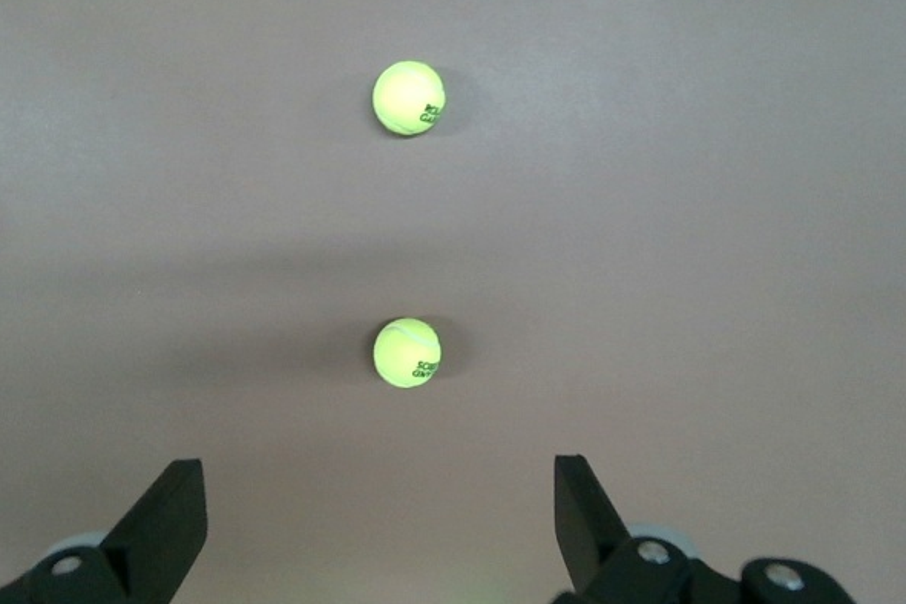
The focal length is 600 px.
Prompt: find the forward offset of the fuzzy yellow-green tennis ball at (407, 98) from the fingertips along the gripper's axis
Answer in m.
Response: The axial distance from the jaws to the fuzzy yellow-green tennis ball at (407, 98) is 0.399 meters.

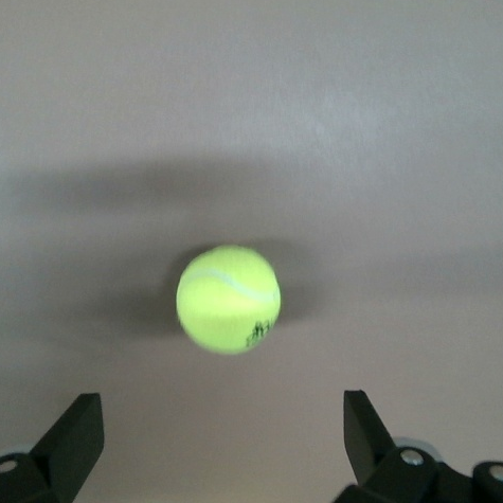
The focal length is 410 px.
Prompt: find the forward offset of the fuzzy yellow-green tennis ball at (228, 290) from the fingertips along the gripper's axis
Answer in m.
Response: The axial distance from the jaws to the fuzzy yellow-green tennis ball at (228, 290) is 0.090 meters.

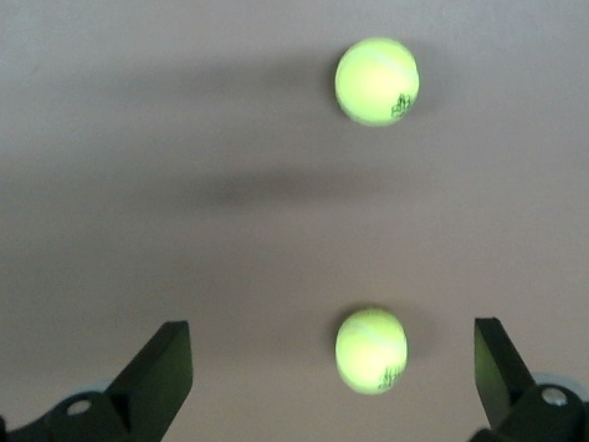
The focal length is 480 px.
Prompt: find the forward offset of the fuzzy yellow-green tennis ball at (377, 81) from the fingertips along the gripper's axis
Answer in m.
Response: The axial distance from the jaws to the fuzzy yellow-green tennis ball at (377, 81) is 0.218 meters.

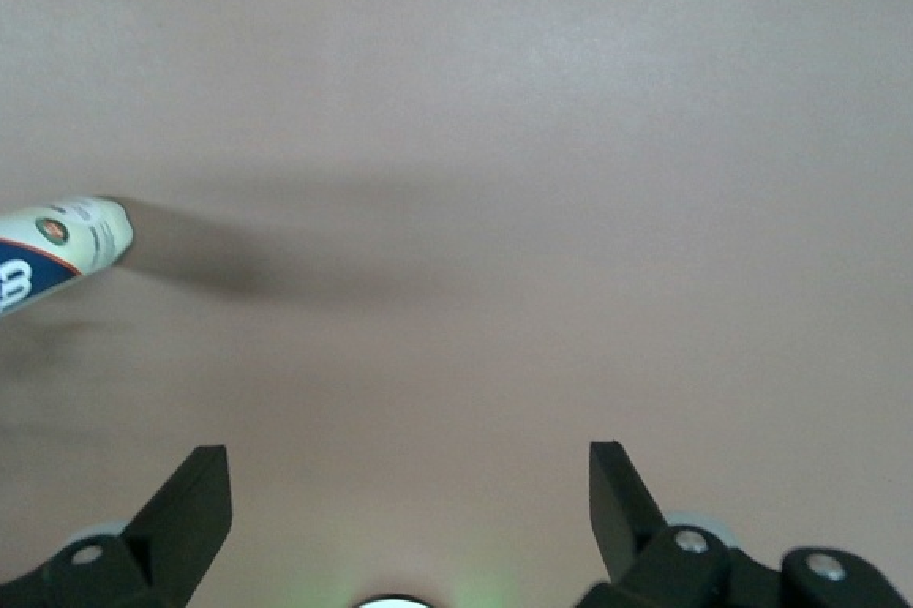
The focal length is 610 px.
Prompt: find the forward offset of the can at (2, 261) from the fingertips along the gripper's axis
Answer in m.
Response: The axial distance from the jaws to the can at (2, 261) is 0.281 meters.

